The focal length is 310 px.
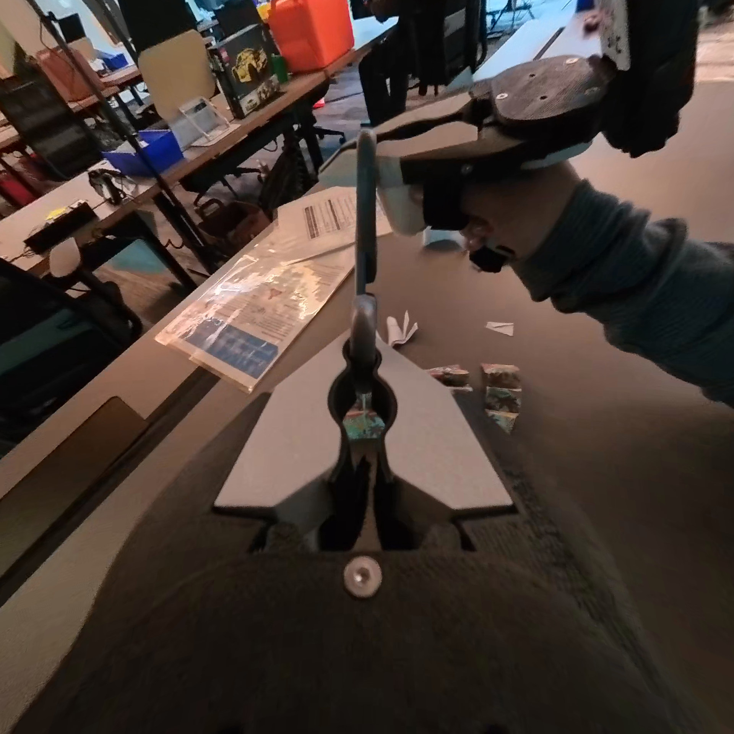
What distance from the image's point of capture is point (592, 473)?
0.247 metres

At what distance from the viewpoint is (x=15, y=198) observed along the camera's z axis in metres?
3.061

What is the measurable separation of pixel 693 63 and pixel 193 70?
196.7 centimetres

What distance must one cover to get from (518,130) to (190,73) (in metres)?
1.928

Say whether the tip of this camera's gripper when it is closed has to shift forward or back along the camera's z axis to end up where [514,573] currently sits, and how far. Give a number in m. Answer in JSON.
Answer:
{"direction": "back", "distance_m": 0.101}

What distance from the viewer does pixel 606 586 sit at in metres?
0.053

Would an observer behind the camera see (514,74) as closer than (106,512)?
Yes

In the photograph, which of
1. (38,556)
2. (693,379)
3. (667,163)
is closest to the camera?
(693,379)

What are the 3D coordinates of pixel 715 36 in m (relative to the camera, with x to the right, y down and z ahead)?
(0.910, -0.864, 0.804)

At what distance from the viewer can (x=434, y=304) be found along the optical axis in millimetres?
386

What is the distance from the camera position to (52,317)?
914 millimetres

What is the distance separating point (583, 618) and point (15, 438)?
5.251 feet

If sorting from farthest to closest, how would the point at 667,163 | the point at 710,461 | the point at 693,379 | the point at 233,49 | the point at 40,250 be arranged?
the point at 233,49 → the point at 40,250 → the point at 667,163 → the point at 710,461 → the point at 693,379

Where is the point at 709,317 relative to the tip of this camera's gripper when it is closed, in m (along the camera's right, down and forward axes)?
(0.202, -0.014, 0.030)

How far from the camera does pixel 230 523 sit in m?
0.062

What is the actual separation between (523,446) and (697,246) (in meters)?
0.176

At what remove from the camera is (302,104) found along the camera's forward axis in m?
1.795

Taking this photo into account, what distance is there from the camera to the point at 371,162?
0.176m

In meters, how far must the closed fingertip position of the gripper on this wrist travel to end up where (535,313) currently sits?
0.274

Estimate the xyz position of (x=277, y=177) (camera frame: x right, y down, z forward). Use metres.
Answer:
(-0.668, -1.408, 2.294)

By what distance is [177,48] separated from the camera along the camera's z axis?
4.230 ft

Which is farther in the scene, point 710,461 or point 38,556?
point 38,556

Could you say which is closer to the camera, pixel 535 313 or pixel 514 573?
pixel 514 573

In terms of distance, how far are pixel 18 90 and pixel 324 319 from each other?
3.802 metres

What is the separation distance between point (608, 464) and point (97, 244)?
174.6cm

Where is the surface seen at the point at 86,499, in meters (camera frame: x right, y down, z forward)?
(-0.302, 0.143, 0.332)

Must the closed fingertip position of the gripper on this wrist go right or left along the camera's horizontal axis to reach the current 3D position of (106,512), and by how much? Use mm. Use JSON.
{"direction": "left", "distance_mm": 271}
